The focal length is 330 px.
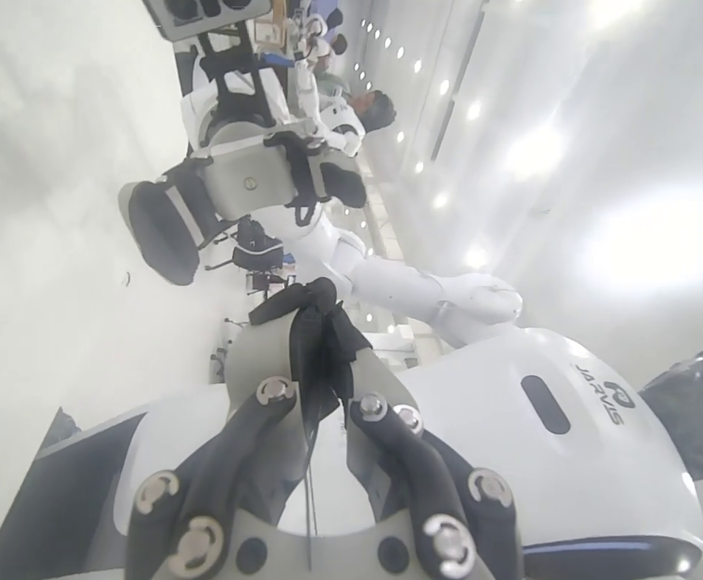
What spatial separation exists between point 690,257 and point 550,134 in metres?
2.05

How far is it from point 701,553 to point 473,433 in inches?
8.76

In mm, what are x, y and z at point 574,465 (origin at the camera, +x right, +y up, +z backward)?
(218, -175, -322)

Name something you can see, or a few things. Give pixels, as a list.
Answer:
- thin black plastic zip tie (308,496)

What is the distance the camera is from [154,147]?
0.47 meters

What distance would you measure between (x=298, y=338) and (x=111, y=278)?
344mm

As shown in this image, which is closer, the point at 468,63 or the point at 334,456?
the point at 334,456

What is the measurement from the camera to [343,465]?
333mm

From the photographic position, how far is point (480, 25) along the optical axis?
5.32 metres

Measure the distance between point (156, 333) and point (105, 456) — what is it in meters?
1.93

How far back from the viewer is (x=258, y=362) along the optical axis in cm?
10.0

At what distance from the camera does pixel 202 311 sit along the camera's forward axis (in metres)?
3.09

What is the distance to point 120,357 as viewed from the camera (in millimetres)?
1658

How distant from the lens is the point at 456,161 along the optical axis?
18.719 ft

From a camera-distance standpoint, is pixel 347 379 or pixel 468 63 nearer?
pixel 347 379

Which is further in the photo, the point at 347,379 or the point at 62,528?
the point at 62,528

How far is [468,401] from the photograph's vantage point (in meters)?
0.39

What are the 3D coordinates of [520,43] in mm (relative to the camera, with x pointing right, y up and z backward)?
(2161, 3138, -4763)
